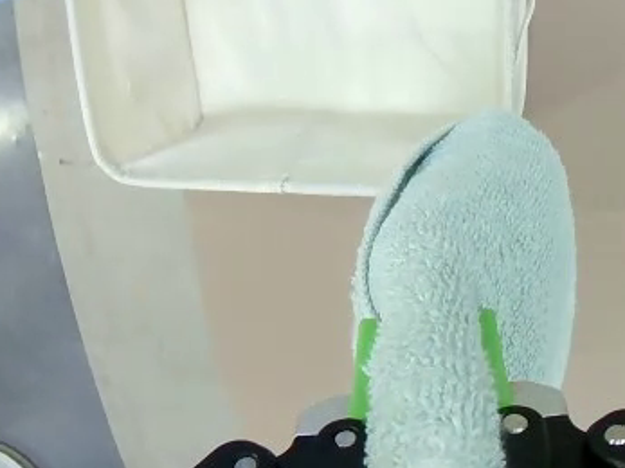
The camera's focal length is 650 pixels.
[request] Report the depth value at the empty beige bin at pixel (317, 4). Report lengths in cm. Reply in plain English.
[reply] From where the picture was taken, the empty beige bin at pixel (317, 4) is about 47.5 centimeters away.
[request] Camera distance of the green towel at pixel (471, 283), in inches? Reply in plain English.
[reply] The range from the camera to the green towel at pixel (471, 283) is 6.0 inches.
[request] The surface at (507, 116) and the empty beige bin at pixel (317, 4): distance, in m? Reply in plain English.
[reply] Straight-line distance, the surface at (507, 116) to the empty beige bin at pixel (317, 4): 0.290 meters.
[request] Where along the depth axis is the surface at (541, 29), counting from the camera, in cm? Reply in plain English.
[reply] From the lens, the surface at (541, 29) is about 43.4 centimeters away.
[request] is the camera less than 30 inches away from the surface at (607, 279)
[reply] yep
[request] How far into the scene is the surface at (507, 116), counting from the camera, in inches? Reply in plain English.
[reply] From the lens, the surface at (507, 116) is about 8.9 inches away.
